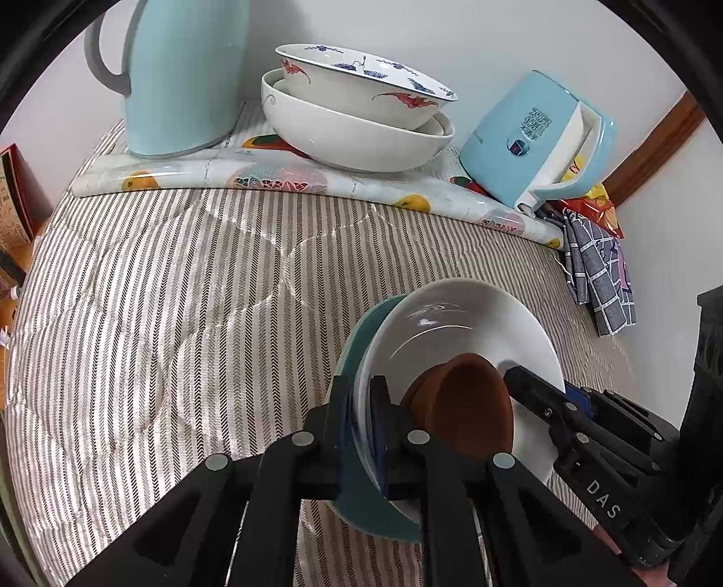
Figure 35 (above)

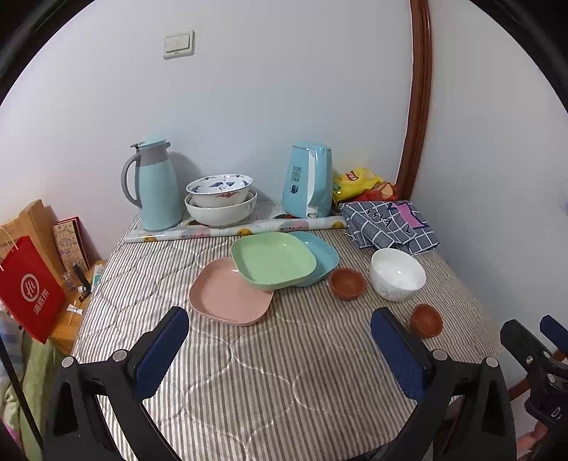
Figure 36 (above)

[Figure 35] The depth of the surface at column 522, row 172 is 268 mm.
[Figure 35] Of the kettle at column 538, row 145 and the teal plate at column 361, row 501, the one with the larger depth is the kettle.
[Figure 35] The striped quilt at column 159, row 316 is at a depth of 144 mm.
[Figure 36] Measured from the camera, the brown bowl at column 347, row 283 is 408 mm away.
